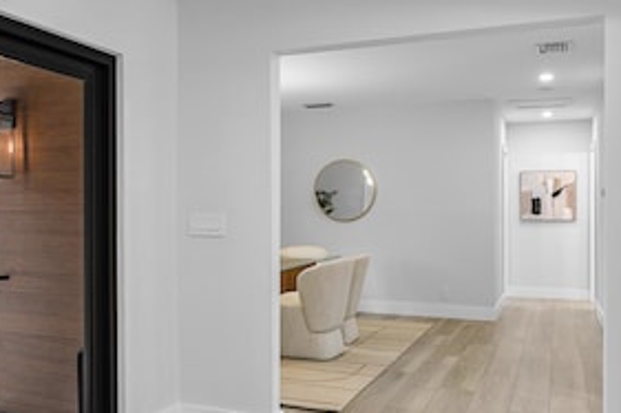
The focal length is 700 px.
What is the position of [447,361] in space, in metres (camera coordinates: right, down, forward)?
(1.11, 1.30, 6.08)

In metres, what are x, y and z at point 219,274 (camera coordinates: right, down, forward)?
(-0.52, 0.38, 3.88)

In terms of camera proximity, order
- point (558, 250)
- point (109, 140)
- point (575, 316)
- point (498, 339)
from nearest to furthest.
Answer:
1. point (109, 140)
2. point (498, 339)
3. point (575, 316)
4. point (558, 250)

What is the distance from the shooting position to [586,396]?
16.4ft

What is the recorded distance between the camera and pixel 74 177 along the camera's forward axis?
10.6 ft

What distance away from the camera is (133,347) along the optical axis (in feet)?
11.6

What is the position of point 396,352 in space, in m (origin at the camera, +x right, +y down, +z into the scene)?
(0.73, 1.30, 6.39)

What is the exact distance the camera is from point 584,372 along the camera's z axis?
18.8 feet

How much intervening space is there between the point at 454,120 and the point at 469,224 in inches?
48.9

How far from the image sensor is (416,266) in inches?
347

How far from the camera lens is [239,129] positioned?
12.7 feet

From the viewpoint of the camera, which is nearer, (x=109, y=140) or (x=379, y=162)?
(x=109, y=140)

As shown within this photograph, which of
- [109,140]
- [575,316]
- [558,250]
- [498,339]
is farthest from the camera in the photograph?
[558,250]

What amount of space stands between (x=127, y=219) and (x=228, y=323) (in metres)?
0.84

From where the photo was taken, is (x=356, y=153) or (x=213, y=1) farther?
(x=356, y=153)

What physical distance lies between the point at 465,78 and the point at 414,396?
339 cm

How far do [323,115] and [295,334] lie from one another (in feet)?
13.1

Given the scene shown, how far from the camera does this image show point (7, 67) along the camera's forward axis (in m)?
2.81

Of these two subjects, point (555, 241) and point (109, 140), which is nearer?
point (109, 140)

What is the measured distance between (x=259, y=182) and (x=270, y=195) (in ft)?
0.31

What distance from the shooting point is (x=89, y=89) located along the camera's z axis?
3.36 m

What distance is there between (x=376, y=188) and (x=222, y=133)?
17.2 feet

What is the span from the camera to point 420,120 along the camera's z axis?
883cm
